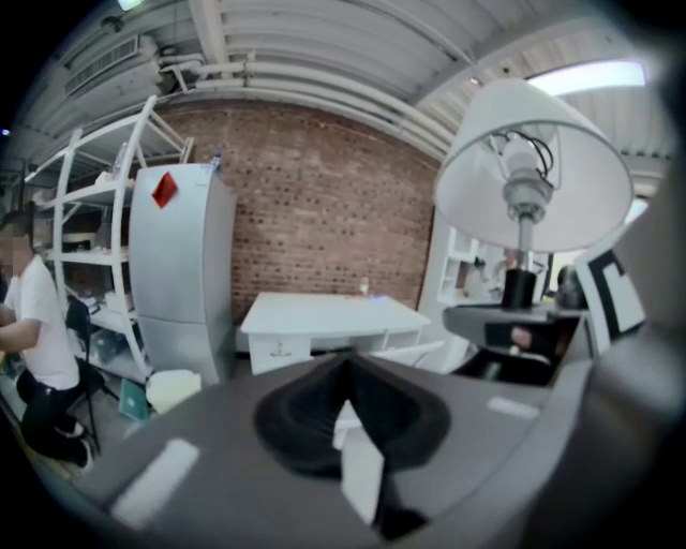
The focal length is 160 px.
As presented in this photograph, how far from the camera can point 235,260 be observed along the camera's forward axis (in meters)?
1.228

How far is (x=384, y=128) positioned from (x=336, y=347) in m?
2.465

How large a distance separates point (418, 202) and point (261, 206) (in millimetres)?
1693

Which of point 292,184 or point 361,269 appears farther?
point 361,269

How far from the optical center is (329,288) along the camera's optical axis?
156.3cm

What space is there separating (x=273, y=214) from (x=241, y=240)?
351 millimetres

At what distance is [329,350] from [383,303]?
789 millimetres

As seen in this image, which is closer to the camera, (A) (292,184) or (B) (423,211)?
(A) (292,184)

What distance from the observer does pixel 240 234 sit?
1207 millimetres

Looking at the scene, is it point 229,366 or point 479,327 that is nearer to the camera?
point 479,327

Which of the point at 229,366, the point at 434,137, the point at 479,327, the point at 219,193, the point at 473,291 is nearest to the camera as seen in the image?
the point at 479,327

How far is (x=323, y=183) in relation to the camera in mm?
1349

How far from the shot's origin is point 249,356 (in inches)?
54.26

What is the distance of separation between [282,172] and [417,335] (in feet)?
5.759

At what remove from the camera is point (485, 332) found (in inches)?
3.65

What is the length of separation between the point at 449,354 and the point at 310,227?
1948 mm

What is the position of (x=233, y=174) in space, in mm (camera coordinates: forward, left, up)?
(1077, 939, 853)

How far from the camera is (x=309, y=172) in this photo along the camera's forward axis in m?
1.288

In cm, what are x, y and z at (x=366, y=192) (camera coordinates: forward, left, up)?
(149.9, -21.8, 82.2)

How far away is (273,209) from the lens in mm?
1260

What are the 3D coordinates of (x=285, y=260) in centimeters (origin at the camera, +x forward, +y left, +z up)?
(137.5, 51.6, 13.1)

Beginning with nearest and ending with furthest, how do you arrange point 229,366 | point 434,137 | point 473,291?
point 229,366, point 434,137, point 473,291

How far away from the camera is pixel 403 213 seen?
5.533 feet
